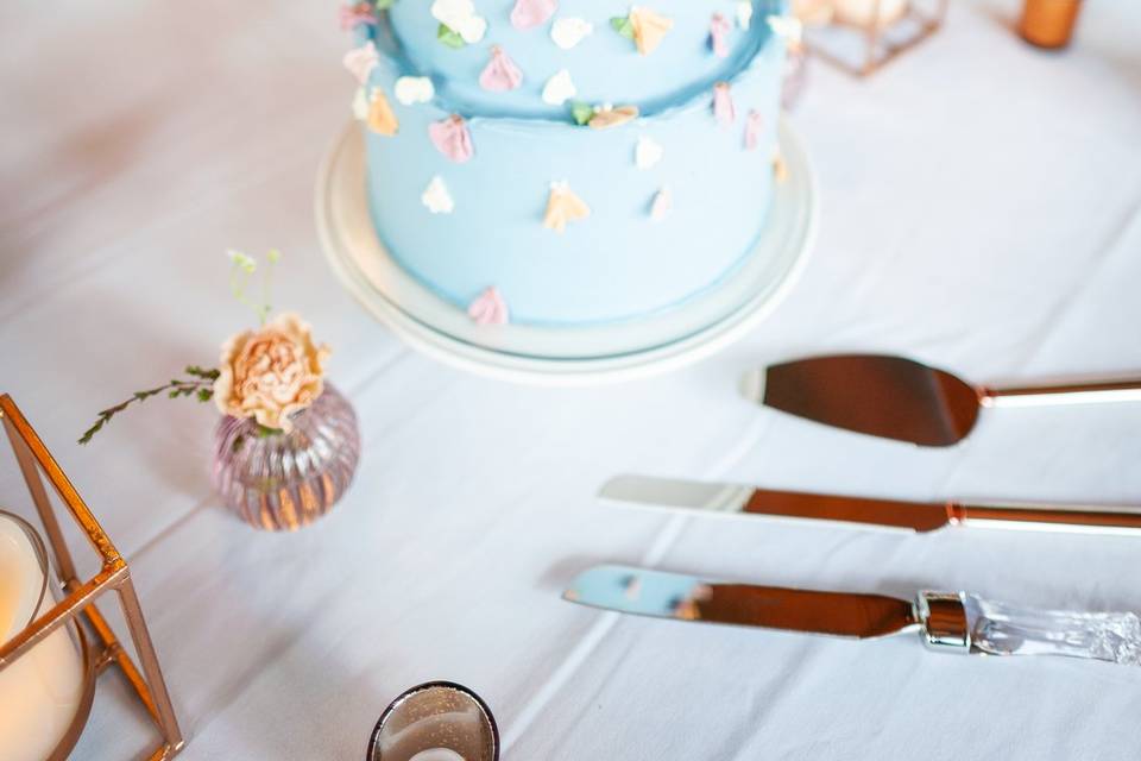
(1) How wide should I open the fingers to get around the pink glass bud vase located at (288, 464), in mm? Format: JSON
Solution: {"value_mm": 81}
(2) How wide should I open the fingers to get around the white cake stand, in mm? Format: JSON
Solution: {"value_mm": 265}
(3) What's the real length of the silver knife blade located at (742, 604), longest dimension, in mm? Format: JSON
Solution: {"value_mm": 183}
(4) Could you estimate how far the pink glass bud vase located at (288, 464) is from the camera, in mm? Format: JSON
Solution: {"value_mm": 856}
